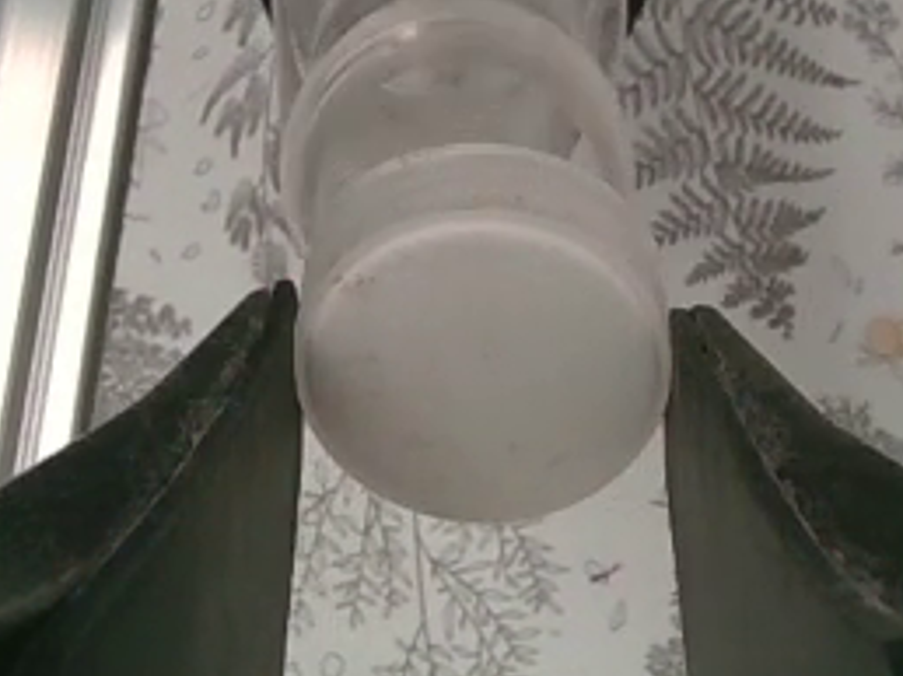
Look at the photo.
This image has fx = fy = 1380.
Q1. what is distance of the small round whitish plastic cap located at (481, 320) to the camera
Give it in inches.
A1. around 5.4 inches

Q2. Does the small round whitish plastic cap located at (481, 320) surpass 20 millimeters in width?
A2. yep

